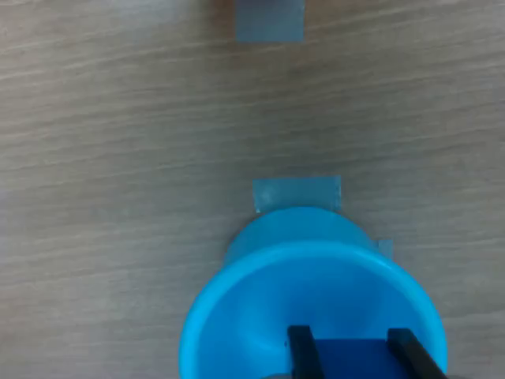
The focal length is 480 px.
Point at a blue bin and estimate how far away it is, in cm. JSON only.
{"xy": [302, 266], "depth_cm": 24.9}
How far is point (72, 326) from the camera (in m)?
0.267
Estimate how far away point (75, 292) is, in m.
0.262
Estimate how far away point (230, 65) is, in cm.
22.7
